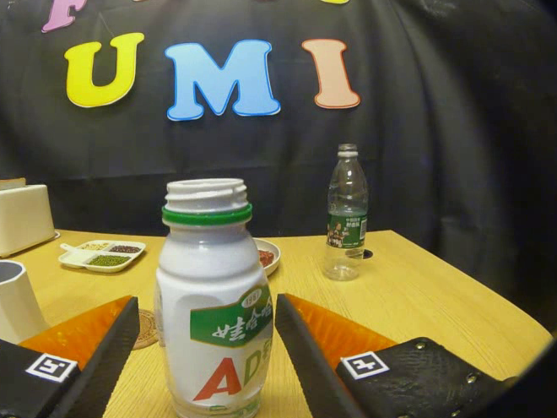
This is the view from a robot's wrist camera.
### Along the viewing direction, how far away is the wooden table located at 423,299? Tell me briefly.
Roughly 0.320 meters.

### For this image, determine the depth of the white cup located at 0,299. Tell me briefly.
Estimated at 0.126 meters.

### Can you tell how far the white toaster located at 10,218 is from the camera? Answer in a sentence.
It's 0.373 meters away.

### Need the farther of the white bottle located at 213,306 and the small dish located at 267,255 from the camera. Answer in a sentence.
It's the small dish.

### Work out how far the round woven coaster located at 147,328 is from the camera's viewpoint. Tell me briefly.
0.246 meters.

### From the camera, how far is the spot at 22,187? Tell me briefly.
Around 0.446 meters.

